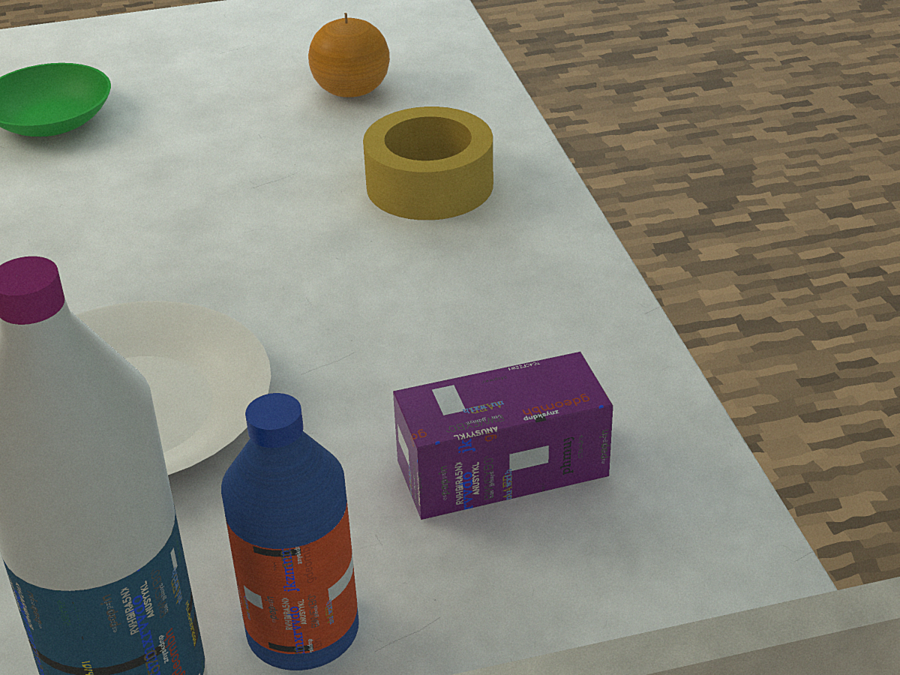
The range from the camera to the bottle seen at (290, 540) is 77.6 cm.
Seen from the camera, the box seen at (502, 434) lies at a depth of 91.3 cm.
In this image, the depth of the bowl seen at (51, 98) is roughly 140.1 cm.
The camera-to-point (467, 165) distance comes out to 120.1 cm.
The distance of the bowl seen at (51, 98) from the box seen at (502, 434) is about 71.2 cm.
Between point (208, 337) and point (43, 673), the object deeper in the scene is point (208, 337).
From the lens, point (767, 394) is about 236.2 cm away.
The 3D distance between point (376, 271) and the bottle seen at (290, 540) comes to 42.1 cm.
